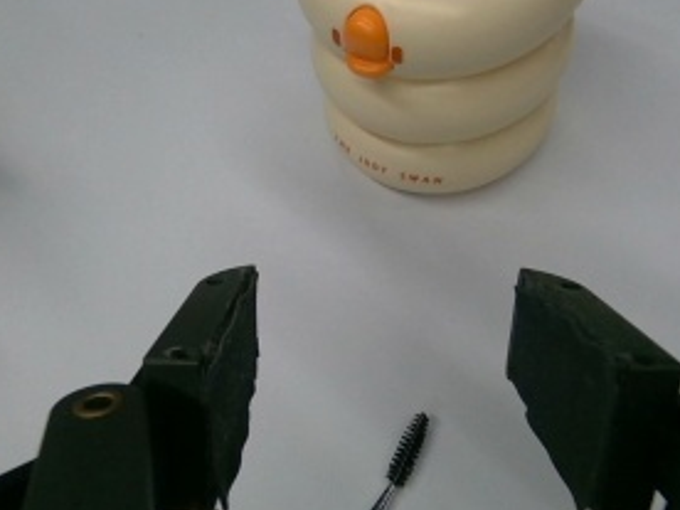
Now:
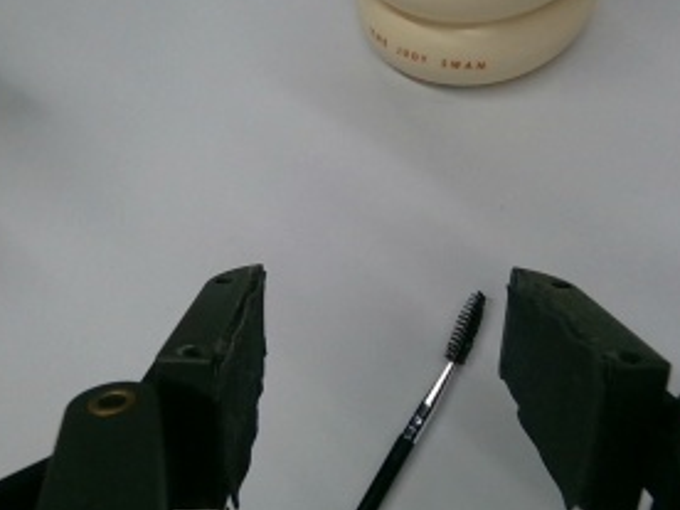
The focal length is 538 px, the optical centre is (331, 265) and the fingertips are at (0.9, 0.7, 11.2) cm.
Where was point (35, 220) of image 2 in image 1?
[4, 300]
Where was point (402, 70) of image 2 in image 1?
[368, 174]
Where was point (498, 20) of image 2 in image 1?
[458, 141]
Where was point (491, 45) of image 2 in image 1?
[451, 160]
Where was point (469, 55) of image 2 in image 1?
[427, 170]
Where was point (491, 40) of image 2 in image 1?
[452, 156]
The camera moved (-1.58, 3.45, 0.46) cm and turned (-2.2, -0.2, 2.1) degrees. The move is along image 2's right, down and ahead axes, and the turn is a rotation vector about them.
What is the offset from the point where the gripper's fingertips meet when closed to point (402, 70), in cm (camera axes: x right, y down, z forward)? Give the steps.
Same point in image 1: (368, 174)
Lens distortion: small
Without the rotation = (368, 174) rotated by (2.2, 0.2, -2.1) degrees = (366, 151)
Shift in y = 151 − 70 = 81 px
Pixels from centre = 151 − 265 = -114 px
Depth = (focal length × move down − pixels from centre × move ahead) / shift = (538 × 3.45 − (-114) × 0.46) / 81 = (1856.1 − (-52.44)) / 81 = 1908.54 / 81 = 23.6 cm
Right of the camera = (x − centre x) × depth / focal length = (402 − 331) × 23.6 / 538 = 3.1 cm
Down from the camera = (y − centre y) × depth / focal length = (70 − 265) × 23.6 / 538 = -8.6 cm
From the fingertips = (right, down, depth) − fingertips = (3.1, -8.6, 23.6) − (0.9, 0.7, 11.2) = (2.2, -9.3, 12.4) cm
Between the fingers? no
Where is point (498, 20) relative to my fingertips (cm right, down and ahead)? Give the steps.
Same point in image 1: (458, 141)
Lens distortion: small
Without the rotation = (458, 141) rotated by (2.2, 0.2, -2.1) degrees = (456, 114)
Shift in y = 114 − 20 = 94 px
Pixels from centre = 114 − 265 = -151 px
Depth = (focal length × move down − pixels from centre × move ahead) / shift = (538 × 3.45 − (-151) × 0.46) / 94 = (1856.1 − (-69.46)) / 94 = 1925.56 / 94 = 20.5 cm
Right of the camera = (x − centre x) × depth / focal length = (498 − 331) × 20.5 / 538 = 6.4 cm
Down from the camera = (y − centre y) × depth / focal length = (20 − 265) × 20.5 / 538 = -9.3 cm
From the fingertips = (right, down, depth) − fingertips = (6.4, -9.3, 20.5) − (0.9, 0.7, 11.2) = (5.5, -10.0, 9.3) cm
Between the fingers? no
